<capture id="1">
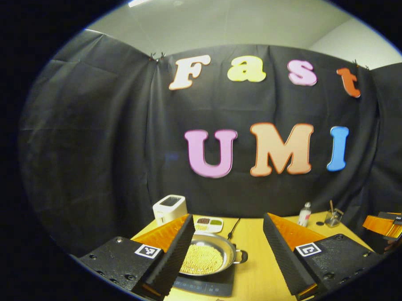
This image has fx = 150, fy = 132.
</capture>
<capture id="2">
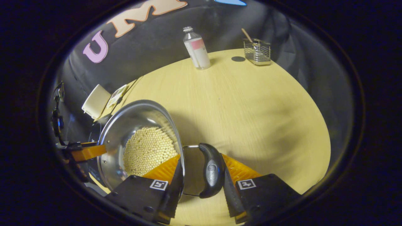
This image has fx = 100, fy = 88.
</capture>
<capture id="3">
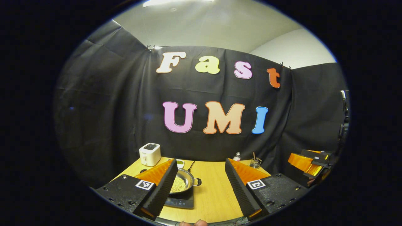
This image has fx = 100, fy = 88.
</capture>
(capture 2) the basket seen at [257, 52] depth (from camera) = 22.8 centimetres
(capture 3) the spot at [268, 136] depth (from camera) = 78.9 centimetres
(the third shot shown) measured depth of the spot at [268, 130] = 79.9 centimetres
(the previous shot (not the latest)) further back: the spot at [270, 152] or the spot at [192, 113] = The spot at [192, 113]
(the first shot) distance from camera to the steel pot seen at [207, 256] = 37.1 centimetres
